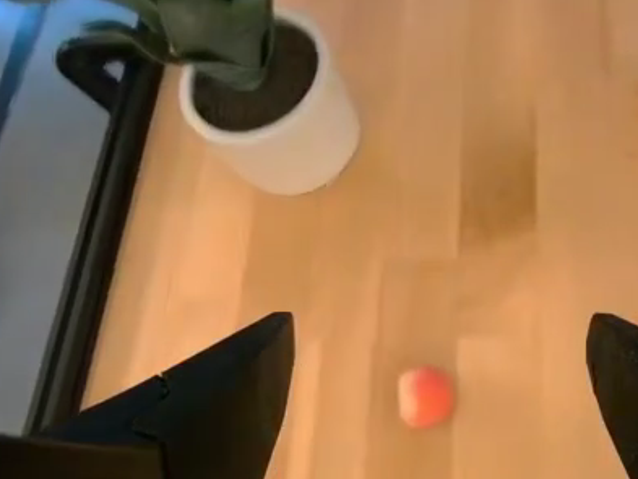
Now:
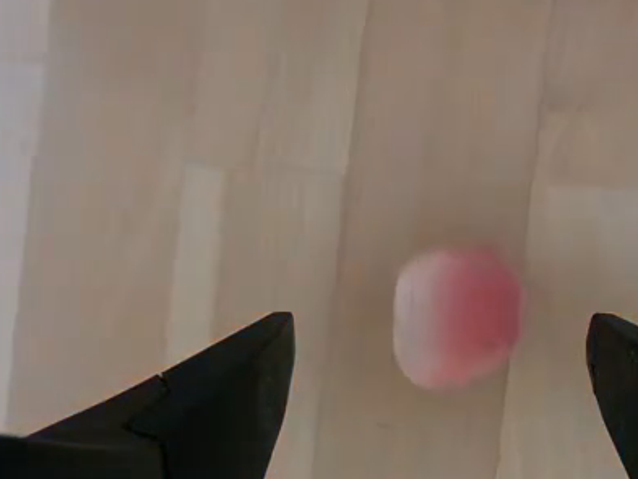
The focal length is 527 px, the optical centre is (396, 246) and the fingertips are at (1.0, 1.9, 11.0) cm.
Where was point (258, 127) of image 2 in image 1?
[335, 321]
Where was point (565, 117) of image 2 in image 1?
[468, 309]
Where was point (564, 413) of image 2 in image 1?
[484, 453]
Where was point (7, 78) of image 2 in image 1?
[223, 305]
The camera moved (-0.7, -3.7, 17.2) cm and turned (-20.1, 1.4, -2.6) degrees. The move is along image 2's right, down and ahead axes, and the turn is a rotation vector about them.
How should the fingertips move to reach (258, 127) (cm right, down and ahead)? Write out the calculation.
Same point in image 1: (335, 321)
Lens distortion: small
Corrected for the turn = (335, 321) rotated by (20.1, -1.4, 2.6) degrees = (322, 131)
Disparity in x = 322 - 258 = 64 px
Pixels from centre = 322 - 396 = -74 px
Depth = (focal length * move right - pixels from centre * move ahead) / disparity = (527 * (-0.7) - (-74) * 17.2) / 64 = (-368.9 - (-1272.8)) / 64 = 903.9 / 64 = 14.1 cm
Right of the camera = (x - centre x) * depth / focal length = (258 - 396) * 14.1 / 527 = -3.7 cm
Down from the camera = (y - centre y) * depth / focal length = (127 - 246) * 14.1 / 527 = -3.2 cm
From the fingertips = (right, down, depth) - fingertips = (-3.7, -3.2, 14.1) - (1.0, 1.9, 11.0) = (-4.7, -5.1, 3.1) cm
If I closed now, would that point be between the fingertips? no
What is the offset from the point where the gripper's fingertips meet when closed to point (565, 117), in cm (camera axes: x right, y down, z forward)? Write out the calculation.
Same point in image 1: (468, 309)
Lens distortion: small
Corrected for the turn = (468, 309) rotated by (20.1, -1.4, 2.6) degrees = (457, 125)
Disparity in x = 457 - 565 = -108 px
Pixels from centre = 457 - 396 = 61 px
Depth = (focal length * move right - pixels from centre * move ahead) / disparity = (527 * (-0.7) - 61 * 17.2) / (-108) = (-368.9 - 1049.2) / (-108) = -1418.1 / (-108) = 13.1 cm
Right of the camera = (x - centre x) * depth / focal length = (565 - 396) * 13.1 / 527 = 4.2 cm
Down from the camera = (y - centre y) * depth / focal length = (117 - 246) * 13.1 / 527 = -3.2 cm
From the fingertips = (right, down, depth) - fingertips = (4.2, -3.2, 13.1) - (1.0, 1.9, 11.0) = (3.2, -5.1, 2.1) cm
If I closed now, would that point be between the fingertips? no
